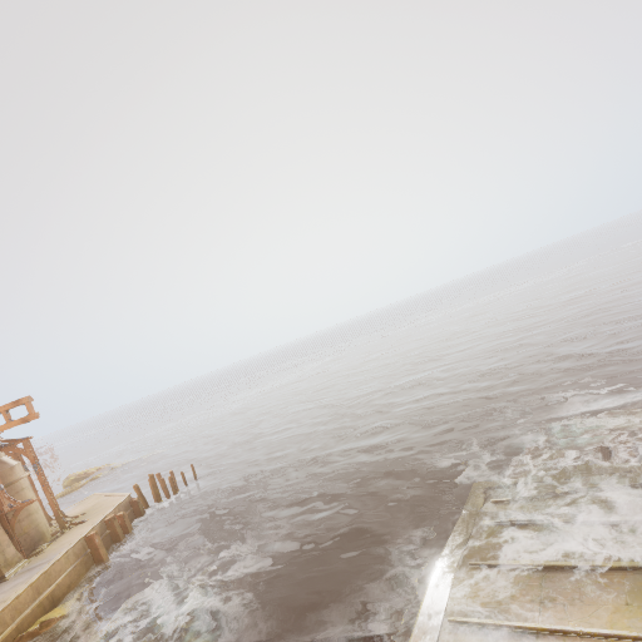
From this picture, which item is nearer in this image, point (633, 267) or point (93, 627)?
point (93, 627)

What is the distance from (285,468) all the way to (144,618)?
12206 mm

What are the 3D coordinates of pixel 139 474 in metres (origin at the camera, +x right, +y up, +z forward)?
(-18.20, -15.81, 40.89)

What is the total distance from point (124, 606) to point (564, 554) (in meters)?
14.5

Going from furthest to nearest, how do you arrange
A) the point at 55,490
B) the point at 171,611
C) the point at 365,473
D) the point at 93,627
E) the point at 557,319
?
the point at 55,490, the point at 557,319, the point at 365,473, the point at 93,627, the point at 171,611

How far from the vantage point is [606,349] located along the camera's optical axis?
76.5 feet

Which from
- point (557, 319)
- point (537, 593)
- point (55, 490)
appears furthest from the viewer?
point (55, 490)

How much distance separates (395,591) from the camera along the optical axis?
10051 millimetres

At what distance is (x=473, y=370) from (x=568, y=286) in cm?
3909

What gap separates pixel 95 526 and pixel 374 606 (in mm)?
15201

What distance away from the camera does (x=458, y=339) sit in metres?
49.1

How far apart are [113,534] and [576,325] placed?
3553 centimetres

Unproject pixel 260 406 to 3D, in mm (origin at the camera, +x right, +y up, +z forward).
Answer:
(-8397, -12496, 56719)

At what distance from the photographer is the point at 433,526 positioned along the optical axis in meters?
12.5

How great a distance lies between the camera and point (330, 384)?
52.5 m

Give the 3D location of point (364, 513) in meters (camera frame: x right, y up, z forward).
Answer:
(1.73, -7.59, 15.07)

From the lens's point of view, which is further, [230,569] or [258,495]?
[258,495]

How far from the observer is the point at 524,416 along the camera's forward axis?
1815cm

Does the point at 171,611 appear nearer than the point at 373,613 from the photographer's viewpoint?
No

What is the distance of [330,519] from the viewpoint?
15.6m

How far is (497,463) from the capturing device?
14.9 metres

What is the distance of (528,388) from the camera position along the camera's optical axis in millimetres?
21861

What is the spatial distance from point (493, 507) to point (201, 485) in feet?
73.9
